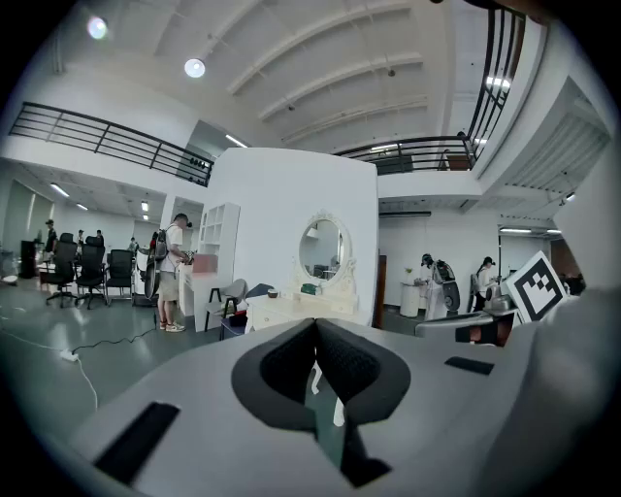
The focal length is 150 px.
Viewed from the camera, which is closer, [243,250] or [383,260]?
[243,250]

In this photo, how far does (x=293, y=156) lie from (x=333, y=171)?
68.3cm

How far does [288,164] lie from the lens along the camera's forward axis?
1.692 metres

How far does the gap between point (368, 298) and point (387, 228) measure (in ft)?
9.391

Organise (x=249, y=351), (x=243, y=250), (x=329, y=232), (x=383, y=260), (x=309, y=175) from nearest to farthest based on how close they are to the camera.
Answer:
1. (x=249, y=351)
2. (x=329, y=232)
3. (x=309, y=175)
4. (x=243, y=250)
5. (x=383, y=260)

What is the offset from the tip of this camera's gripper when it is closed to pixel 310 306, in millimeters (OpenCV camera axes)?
(-21, 423, 1029)

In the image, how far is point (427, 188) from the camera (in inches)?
83.14

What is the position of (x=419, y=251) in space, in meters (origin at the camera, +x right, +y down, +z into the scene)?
(2.475, 0.099, 2.917)

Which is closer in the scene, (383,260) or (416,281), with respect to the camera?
(383,260)

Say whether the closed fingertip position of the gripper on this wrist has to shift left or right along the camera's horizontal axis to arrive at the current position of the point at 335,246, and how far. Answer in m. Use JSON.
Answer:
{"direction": "right", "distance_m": 0.199}

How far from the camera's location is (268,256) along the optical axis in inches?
66.12

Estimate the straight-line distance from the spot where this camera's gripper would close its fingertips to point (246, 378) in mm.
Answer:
74

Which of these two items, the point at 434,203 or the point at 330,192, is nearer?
the point at 330,192

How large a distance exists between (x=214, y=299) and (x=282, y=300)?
1.253 meters

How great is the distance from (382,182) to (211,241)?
329.4cm

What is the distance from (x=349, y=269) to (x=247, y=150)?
2.822m

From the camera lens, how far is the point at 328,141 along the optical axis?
4.804 m

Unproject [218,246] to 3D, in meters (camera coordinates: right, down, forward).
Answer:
(-1.366, -0.023, 1.950)

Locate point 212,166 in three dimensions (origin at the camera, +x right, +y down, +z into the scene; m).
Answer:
(-2.850, -2.328, 3.409)

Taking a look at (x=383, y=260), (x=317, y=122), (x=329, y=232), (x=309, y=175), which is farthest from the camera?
(x=317, y=122)

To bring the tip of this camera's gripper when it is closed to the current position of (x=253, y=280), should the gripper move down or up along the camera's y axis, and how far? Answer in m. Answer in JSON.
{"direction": "down", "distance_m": 0.367}

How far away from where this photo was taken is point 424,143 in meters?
2.180

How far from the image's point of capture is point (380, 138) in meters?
3.899

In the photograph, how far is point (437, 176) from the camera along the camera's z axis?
2.006 metres

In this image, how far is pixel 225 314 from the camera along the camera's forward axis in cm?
146.3

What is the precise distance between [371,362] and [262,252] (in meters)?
1.805

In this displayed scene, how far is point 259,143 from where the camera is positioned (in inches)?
183.44
